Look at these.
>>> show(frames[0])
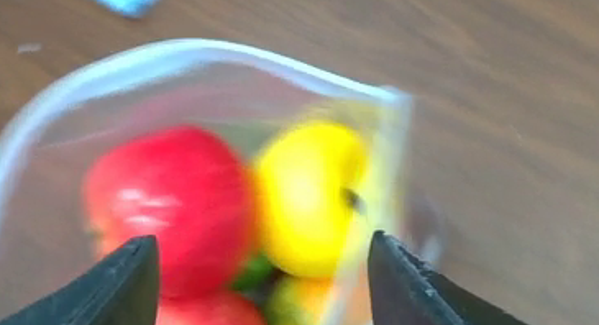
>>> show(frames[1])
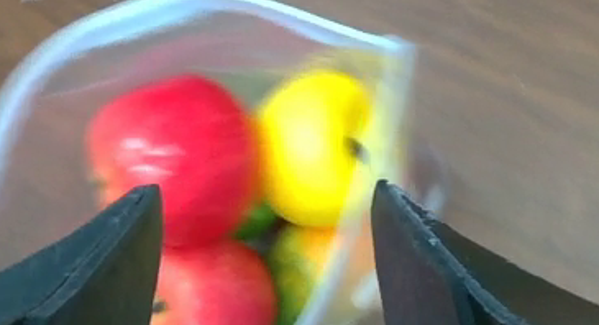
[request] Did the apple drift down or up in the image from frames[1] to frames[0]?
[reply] down
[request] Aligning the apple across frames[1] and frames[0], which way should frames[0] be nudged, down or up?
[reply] up
